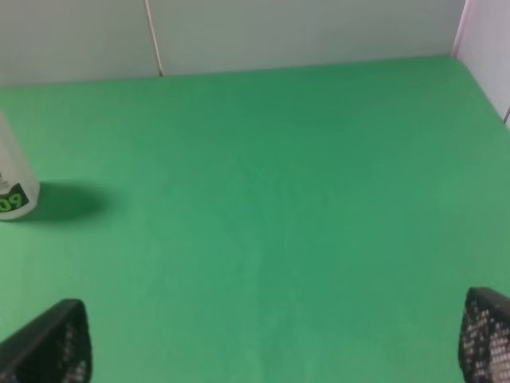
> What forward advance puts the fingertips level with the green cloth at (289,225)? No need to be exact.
13 inches
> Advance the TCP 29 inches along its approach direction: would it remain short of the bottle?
no
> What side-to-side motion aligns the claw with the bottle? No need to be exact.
left: 9 inches
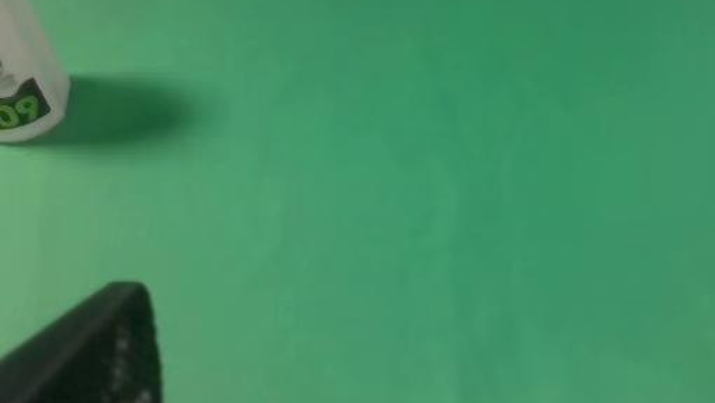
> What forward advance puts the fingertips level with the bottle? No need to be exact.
13 inches
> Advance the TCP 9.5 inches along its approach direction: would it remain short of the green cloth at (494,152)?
yes
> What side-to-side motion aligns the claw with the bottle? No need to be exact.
left: 9 inches
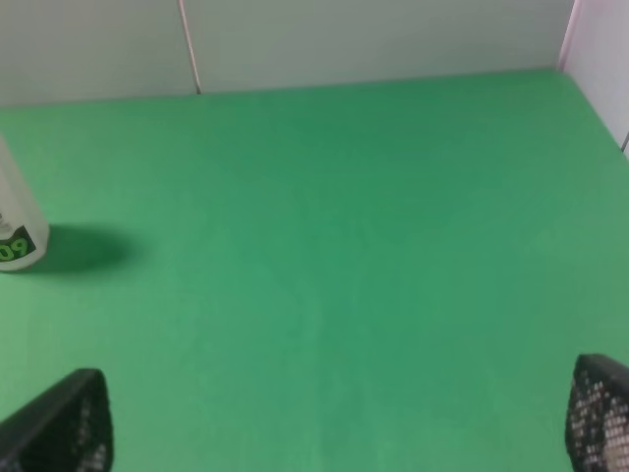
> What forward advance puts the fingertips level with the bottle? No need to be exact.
13 inches
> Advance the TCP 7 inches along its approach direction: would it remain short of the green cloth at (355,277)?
yes
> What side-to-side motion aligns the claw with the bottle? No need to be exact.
left: 9 inches
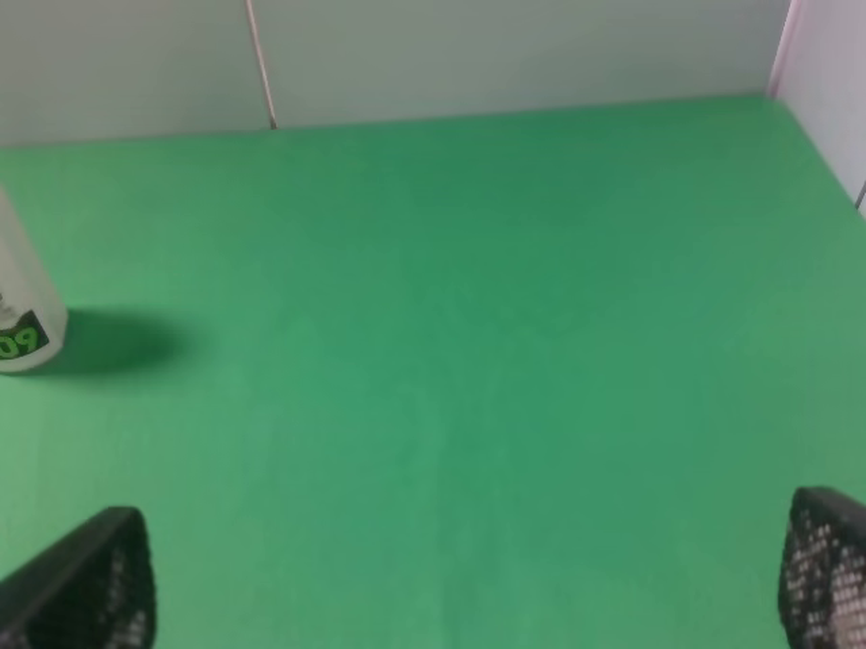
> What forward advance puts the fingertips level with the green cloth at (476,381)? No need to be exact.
13 inches
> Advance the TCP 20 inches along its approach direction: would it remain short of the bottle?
no
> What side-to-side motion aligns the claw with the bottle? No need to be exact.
left: 9 inches
